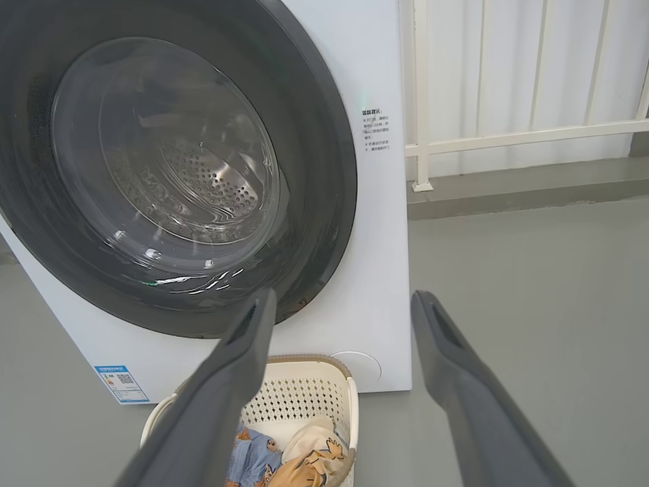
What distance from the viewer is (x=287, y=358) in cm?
56.8

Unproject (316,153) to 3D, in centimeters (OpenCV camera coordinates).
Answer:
(-1.0, -9.8, 37.8)

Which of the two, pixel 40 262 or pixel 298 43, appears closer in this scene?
pixel 298 43

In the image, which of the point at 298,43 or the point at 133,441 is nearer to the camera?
the point at 298,43

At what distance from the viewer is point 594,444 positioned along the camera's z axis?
1.597ft

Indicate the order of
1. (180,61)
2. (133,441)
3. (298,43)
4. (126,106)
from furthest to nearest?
(133,441) > (126,106) > (180,61) > (298,43)

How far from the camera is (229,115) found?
41.9cm

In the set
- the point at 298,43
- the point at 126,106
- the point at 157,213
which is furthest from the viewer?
the point at 157,213

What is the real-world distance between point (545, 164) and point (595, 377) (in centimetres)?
99.8

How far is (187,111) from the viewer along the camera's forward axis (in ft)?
1.409

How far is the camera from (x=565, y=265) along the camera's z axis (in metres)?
0.862

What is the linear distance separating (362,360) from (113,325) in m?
0.407

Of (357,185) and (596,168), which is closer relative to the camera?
(357,185)

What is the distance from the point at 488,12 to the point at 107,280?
4.123 feet

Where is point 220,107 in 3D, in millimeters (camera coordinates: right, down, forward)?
(-125, -163, 414)

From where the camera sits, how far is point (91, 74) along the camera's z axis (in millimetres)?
391

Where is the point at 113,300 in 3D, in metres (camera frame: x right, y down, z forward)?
(-0.300, 0.081, 0.492)

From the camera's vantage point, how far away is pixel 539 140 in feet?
3.873

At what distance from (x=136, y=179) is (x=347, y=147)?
1.054 feet

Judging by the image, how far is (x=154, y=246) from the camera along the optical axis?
51.7 centimetres

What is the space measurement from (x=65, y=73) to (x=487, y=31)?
117.8 cm

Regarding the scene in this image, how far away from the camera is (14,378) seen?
0.806 m

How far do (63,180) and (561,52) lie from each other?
1379mm
